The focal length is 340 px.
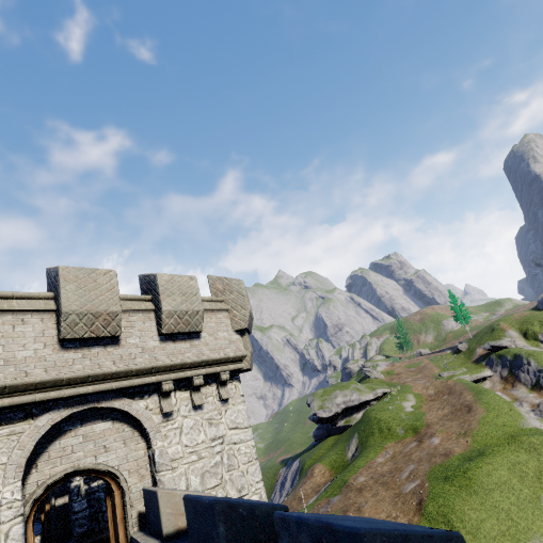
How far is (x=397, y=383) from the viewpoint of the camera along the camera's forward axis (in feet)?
182

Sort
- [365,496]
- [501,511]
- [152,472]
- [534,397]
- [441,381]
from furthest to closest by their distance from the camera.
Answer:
[441,381] > [534,397] > [365,496] > [501,511] > [152,472]

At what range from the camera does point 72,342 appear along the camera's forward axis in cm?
834

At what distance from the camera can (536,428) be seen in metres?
31.2

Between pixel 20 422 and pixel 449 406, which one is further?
pixel 449 406

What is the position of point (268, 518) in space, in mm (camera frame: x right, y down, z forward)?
(-50, 3844, 4986)

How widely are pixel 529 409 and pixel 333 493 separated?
2486cm

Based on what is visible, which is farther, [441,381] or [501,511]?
[441,381]

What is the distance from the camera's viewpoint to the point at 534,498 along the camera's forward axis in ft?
74.6

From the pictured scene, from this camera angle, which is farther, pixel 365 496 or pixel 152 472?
pixel 365 496

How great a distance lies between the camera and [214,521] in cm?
464

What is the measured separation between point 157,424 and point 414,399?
45.9 metres

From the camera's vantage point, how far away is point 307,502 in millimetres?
36844

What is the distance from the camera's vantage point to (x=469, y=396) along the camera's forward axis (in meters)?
39.4

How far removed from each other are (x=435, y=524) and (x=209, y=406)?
23327mm

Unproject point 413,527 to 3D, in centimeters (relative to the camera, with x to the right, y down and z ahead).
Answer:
(138, 251, 311)

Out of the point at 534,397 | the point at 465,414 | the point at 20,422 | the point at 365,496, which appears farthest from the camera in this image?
the point at 534,397

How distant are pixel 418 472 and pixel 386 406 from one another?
1640 cm

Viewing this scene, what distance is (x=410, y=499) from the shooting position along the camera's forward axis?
25.9 meters

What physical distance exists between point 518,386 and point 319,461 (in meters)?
28.4

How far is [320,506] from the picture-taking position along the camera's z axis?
3143cm

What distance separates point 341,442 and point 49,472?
149 feet

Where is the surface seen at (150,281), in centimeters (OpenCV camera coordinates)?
(-365, 37, 1044)
